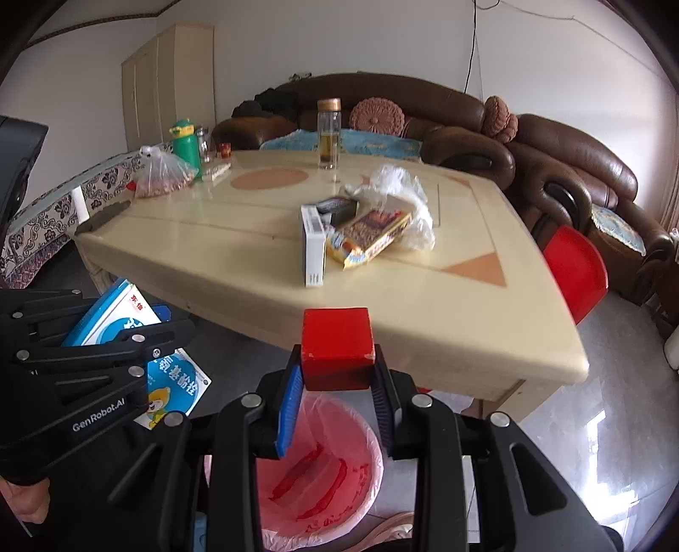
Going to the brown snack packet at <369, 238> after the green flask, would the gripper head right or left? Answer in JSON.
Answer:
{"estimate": "right"}
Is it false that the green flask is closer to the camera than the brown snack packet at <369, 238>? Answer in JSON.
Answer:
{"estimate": "yes"}
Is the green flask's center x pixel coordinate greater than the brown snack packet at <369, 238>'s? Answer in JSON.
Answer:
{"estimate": "no"}
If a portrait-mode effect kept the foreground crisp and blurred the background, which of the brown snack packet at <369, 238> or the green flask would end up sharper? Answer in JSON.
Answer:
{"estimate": "the brown snack packet"}
